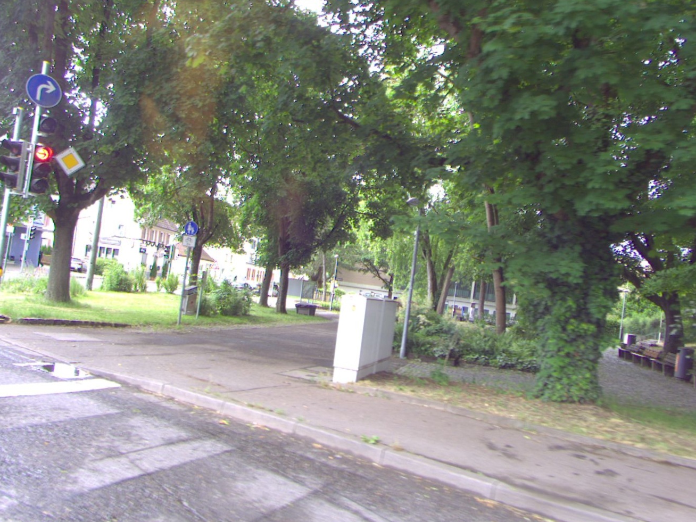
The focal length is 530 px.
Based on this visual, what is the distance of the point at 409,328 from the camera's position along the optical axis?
14.6 meters

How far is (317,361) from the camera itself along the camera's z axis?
11.2 meters

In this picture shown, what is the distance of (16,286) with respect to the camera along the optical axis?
1899 centimetres

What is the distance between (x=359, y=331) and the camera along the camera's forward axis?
26.2 ft

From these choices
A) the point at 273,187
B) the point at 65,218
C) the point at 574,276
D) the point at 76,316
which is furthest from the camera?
the point at 273,187

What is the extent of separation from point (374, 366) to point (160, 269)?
60.1 m

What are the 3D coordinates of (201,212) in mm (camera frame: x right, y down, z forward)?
(-8496, -2671, 30563)

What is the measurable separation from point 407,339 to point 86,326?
7.95 m

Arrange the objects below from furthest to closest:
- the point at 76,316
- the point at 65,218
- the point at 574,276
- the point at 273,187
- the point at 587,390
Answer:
1. the point at 273,187
2. the point at 65,218
3. the point at 76,316
4. the point at 587,390
5. the point at 574,276

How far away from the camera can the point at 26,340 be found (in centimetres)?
871

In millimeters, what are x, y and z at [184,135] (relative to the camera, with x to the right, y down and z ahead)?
(-3692, -2716, 11971)

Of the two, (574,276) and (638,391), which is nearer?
(574,276)

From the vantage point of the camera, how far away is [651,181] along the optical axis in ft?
25.4

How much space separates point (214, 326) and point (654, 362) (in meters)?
16.5

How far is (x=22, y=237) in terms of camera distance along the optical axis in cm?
3845

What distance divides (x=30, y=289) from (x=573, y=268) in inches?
743

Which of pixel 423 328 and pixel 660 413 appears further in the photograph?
pixel 423 328

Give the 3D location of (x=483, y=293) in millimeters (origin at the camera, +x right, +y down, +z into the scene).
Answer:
(15497, 3574, 59954)

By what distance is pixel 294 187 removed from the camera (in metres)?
27.1

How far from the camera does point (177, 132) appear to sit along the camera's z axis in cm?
1169

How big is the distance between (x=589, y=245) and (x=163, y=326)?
10932 mm

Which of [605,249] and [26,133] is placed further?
[26,133]

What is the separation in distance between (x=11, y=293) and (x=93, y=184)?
23.2ft
